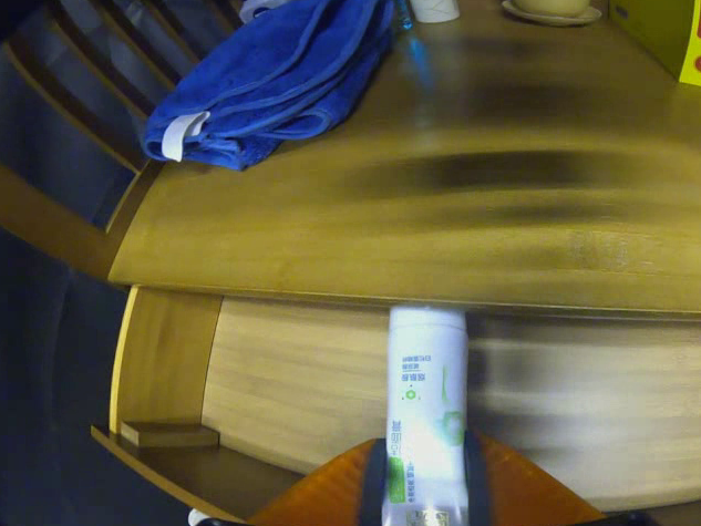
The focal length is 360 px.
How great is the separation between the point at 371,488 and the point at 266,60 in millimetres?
272

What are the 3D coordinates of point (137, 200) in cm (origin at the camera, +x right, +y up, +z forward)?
(-18.6, 6.5, 27.0)

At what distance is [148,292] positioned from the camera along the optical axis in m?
0.240

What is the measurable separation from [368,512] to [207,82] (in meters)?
0.302

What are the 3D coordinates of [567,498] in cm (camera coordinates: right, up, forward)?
(5.6, -7.4, 6.6)

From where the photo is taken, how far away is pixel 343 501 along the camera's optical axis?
85mm

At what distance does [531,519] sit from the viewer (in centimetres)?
6.0

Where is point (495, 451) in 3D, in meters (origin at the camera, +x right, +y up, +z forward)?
(0.050, -0.078, 0.107)

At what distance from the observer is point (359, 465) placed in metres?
0.109

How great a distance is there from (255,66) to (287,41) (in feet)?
0.096

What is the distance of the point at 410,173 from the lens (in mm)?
163

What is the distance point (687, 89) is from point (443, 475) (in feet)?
0.925

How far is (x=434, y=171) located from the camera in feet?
0.519

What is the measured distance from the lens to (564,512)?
0.060m

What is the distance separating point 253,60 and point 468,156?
17.7 cm

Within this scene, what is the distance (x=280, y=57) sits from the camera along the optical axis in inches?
7.91

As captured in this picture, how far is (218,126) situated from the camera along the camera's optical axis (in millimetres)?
211
